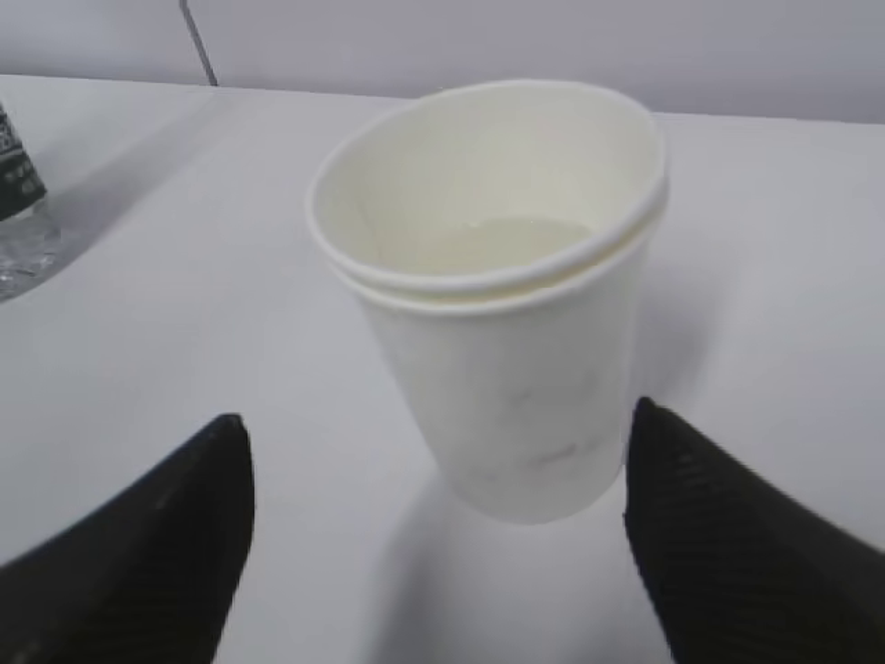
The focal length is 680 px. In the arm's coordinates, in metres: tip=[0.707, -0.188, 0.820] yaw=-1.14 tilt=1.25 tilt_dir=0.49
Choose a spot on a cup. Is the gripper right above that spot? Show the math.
Cup: at (499, 305)
Spot straight below the gripper: (475, 601)
Gap right in the image ~ 0.013 m
Gap up in the image ~ 0.013 m
Image right, in the arm's axes = (cos(yaw), sin(yaw)) = (cos(-1.14), sin(-1.14)) = (0.418, -0.909)
Image up, in the arm's axes = (-sin(yaw), cos(yaw)) = (0.909, 0.418)
Move = gap right * image right + gap up * image up = 0.013 * (0.418, -0.909) + 0.013 * (0.909, 0.418) = (0.017, -0.006) m
Goal = tip + move = (0.707, -0.188) + (0.017, -0.006) = (0.724, -0.194) m
Length of the move = sqrt(0.017**2 + (-0.006)**2) = 0.018 m
Lined up (within 0.02 m)? 0.018 < 0.02, so yes
